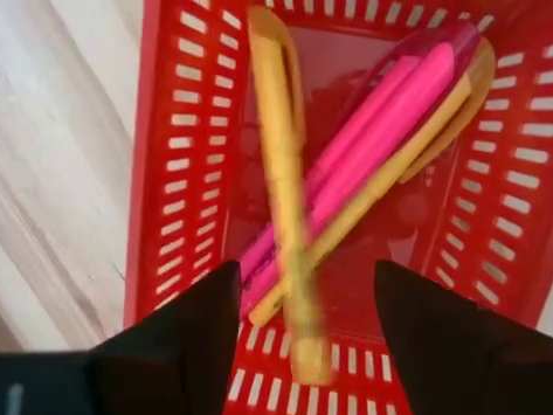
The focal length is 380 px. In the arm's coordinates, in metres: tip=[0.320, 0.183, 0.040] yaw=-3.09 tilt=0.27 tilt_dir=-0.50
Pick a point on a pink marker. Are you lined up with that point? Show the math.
Pink marker: at (368, 139)
Where the gripper would land: (326, 242)
Gap right in the image ≈ 0.014 m
Gap up in the image ≈ 0.039 m
Image right, in the arm's axes = (cos(yaw), sin(yaw)) = (cos(-3.09), sin(-3.09)) = (-0.999, -0.052)
Image up, in the arm's axes = (-sin(yaw), cos(yaw)) = (0.052, -0.999)
Move = gap right × image right + gap up × image up = 0.014 × (-0.999, -0.052) + 0.039 × (0.052, -0.999) = (-0.012, -0.040) m
Goal = tip + move = (0.320, 0.183) + (-0.012, -0.040) = (0.308, 0.143) m
Distance to move = √((-0.012)² + (-0.040)²) = 0.042 m
Lined up (within 0.02 m)? 0.042 ≥ 0.02, so no
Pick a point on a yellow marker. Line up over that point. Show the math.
Yellow marker: at (283, 186)
Where the gripper would land: (326, 242)
Gap right in the image ≈ -0.015 m
Gap up in the image ≈ 0.023 m
Image right, in the arm's axes = (cos(yaw), sin(yaw)) = (cos(-3.09), sin(-3.09)) = (-0.999, -0.052)
Image up, in the arm's axes = (-sin(yaw), cos(yaw)) = (0.052, -0.999)
Move = gap right × image right + gap up × image up = -0.015 × (-0.999, -0.052) + 0.023 × (0.052, -0.999) = (0.016, -0.022) m
Goal = tip + move = (0.320, 0.183) + (0.016, -0.022) = (0.336, 0.161) m
Distance to move = √(0.016² + (-0.022)²) = 0.027 m
Lined up already (within 0.02 m)? 0.027 ≥ 0.02, so no
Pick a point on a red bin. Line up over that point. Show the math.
Red bin: at (177, 175)
Where the gripper would land: (326, 242)
Gap right in the image ≈ -0.044 m
Gap up in the image ≈ 0.028 m
Image right, in the arm's axes = (cos(yaw), sin(yaw)) = (cos(-3.09), sin(-3.09)) = (-0.999, -0.052)
Image up, in the arm's axes = (-sin(yaw), cos(yaw)) = (0.052, -0.999)
Move = gap right × image right + gap up × image up = -0.044 × (-0.999, -0.052) + 0.028 × (0.052, -0.999) = (0.045, -0.026) m
Goal = tip + move = (0.320, 0.183) + (0.045, -0.026) = (0.365, 0.157) m
Distance to move = √(0.045² + (-0.026)²) = 0.052 m
Lined up already (within 0.02 m)? 0.052 ≥ 0.02, so no
